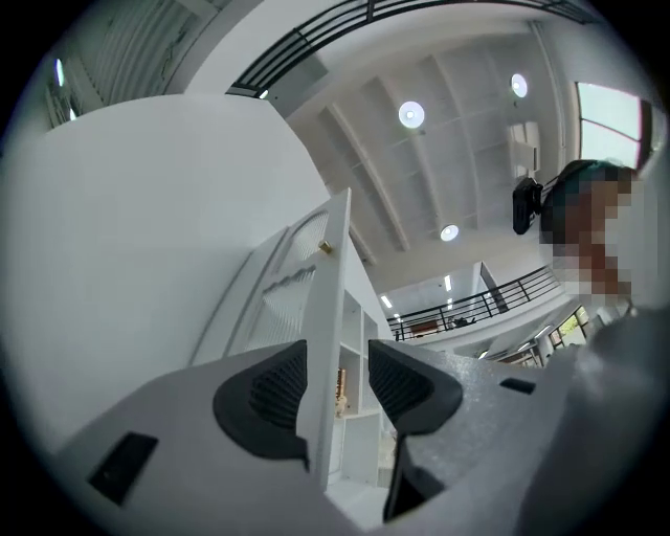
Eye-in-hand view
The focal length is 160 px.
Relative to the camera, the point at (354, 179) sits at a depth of 4.377 m.
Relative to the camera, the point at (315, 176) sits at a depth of 1.807 m.
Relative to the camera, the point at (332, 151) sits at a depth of 3.845 m.
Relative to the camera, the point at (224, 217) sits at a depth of 0.610 m.
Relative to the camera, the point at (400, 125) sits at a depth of 3.098 m.
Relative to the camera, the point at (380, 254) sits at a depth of 6.285 m.
